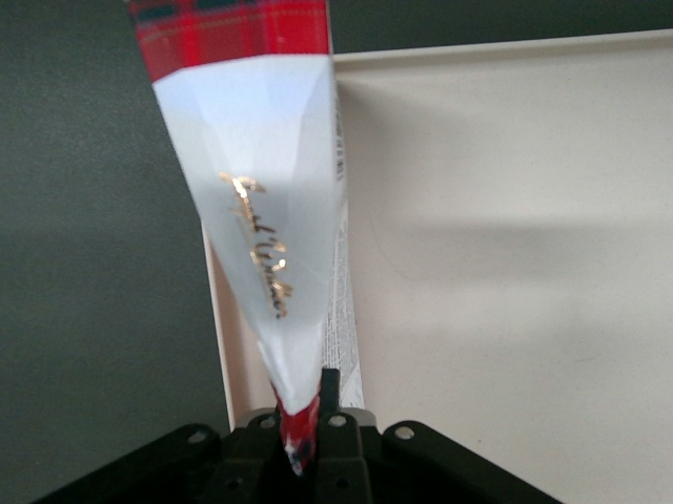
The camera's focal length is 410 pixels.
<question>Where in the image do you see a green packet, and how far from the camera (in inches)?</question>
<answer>This image doesn't seem to have a green packet in it.</answer>
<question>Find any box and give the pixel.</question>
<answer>(505, 273)</answer>
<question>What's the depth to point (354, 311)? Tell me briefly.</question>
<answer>8 inches, roughly.</answer>
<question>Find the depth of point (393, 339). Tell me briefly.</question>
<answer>That's 9 inches.</answer>
